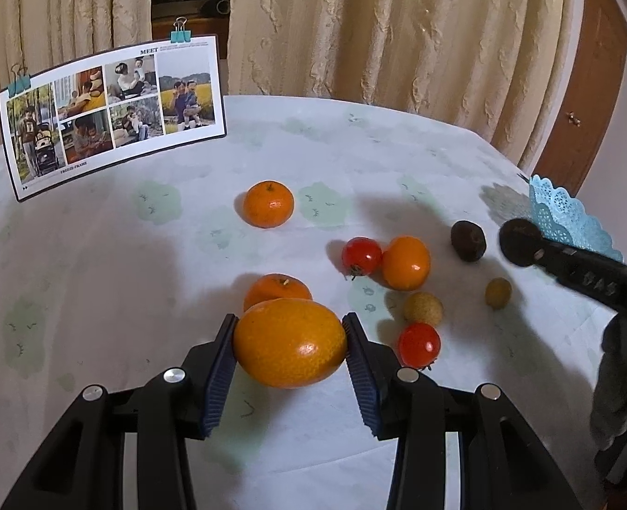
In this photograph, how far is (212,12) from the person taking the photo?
0.476 m

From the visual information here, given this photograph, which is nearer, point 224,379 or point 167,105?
point 224,379

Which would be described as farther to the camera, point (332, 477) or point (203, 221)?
point (203, 221)

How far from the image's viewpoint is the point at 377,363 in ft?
0.278

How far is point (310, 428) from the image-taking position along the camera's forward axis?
0.131m

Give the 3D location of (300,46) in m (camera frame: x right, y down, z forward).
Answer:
(-0.020, -0.463, 0.514)

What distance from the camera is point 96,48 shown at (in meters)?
0.335

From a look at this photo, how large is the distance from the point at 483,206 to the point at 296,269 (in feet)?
0.905

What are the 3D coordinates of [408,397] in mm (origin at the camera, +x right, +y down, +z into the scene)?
(27, 40, 70)

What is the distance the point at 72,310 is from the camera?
0.468ft

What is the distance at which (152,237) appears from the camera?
203mm

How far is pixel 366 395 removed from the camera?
0.261 feet

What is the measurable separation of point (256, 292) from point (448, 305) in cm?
14.7

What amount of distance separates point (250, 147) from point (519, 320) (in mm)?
347

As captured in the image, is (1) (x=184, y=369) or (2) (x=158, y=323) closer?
(1) (x=184, y=369)

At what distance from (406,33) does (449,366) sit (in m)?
0.779

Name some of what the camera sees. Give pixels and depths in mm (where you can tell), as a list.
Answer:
- wooden door (582,93)
- orange persimmon (405,262): 190 mm
- clipped photo board (112,112): 239 mm

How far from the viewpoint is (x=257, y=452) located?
117 mm
